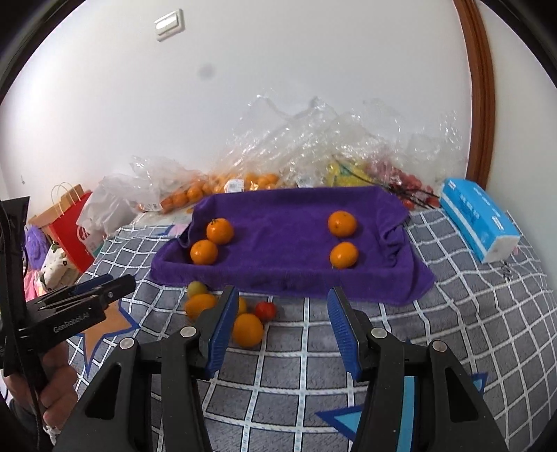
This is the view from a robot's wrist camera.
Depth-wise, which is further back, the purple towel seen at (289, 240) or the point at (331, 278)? the purple towel seen at (289, 240)
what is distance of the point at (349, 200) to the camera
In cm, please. 36.8 cm
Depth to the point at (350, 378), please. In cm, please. 15.6 cm
